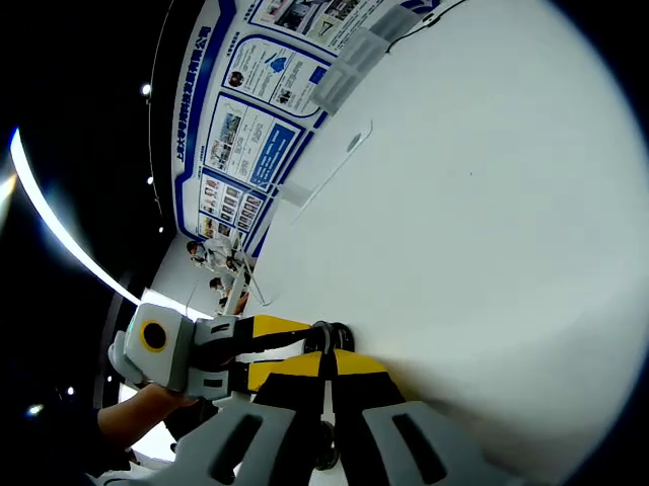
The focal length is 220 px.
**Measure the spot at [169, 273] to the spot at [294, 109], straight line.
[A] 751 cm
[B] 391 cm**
[B] 391 cm

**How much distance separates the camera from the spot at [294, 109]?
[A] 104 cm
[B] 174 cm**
[B] 174 cm

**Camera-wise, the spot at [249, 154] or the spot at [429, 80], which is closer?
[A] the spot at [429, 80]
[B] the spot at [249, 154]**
[A] the spot at [429, 80]

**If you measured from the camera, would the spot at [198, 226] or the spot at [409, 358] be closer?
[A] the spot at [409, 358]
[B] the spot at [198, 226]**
[A] the spot at [409, 358]

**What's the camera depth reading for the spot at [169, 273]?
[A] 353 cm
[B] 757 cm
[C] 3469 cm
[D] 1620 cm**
[A] 353 cm

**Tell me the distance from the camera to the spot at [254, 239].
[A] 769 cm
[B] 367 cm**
[B] 367 cm

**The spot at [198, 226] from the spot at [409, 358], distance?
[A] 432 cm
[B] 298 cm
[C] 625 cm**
[A] 432 cm

